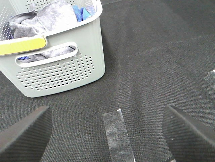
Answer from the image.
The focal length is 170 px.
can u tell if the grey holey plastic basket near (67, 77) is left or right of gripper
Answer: Left.
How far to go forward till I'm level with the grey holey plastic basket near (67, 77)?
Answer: That'd be 270 mm.
